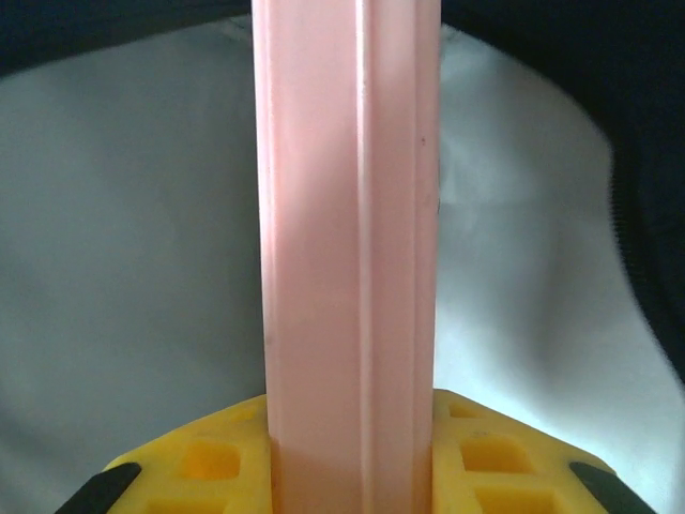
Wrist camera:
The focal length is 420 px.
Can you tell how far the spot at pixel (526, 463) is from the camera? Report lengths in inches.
roughly 2.5 in

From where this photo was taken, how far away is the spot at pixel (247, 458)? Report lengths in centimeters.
roughly 6.6 cm

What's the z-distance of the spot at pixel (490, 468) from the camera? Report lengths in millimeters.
roughly 68 mm

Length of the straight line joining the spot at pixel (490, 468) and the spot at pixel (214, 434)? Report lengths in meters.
roughly 0.046 m

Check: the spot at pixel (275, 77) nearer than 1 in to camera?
no

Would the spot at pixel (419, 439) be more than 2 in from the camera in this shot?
yes

